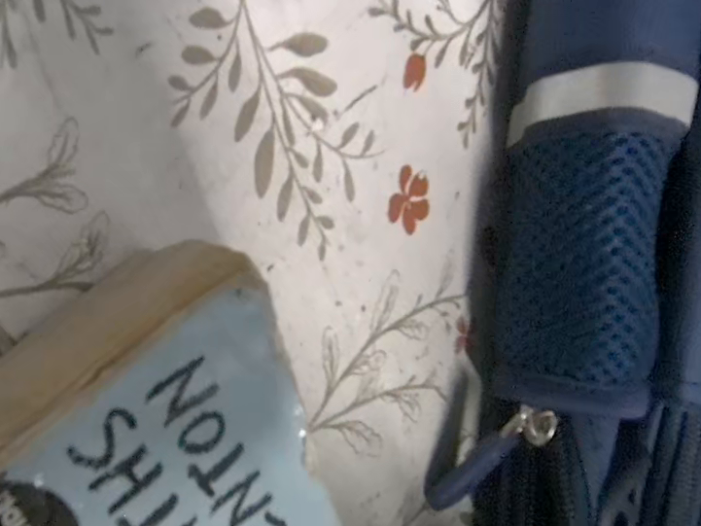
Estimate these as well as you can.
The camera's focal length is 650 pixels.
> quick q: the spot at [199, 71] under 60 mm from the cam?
No
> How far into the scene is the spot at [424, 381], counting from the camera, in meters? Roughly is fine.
0.19 m
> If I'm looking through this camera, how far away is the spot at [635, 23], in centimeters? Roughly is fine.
18 cm
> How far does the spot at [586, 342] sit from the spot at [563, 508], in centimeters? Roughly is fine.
4 cm
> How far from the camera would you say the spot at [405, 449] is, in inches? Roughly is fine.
7 in
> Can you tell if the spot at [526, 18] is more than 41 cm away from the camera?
No
